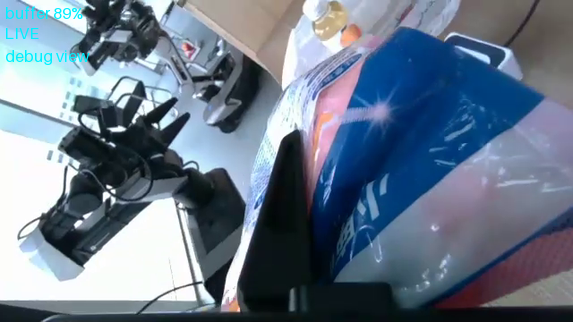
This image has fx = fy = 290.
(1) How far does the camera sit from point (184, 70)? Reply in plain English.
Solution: Around 194.5 cm.
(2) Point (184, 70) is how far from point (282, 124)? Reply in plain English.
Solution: I get 202.6 cm.
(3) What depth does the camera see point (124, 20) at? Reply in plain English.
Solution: It's 151.2 cm away.
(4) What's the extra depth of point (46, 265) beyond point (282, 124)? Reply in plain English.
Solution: Around 43.7 cm, I think.
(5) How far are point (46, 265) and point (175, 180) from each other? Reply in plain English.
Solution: Estimated: 29.1 cm.
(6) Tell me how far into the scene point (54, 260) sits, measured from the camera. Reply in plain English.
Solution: Looks like 56.6 cm.
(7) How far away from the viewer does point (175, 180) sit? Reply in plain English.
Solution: Point (175, 180) sits about 59.9 cm away.
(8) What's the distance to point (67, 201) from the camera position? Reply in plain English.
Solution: Roughly 53.8 cm.
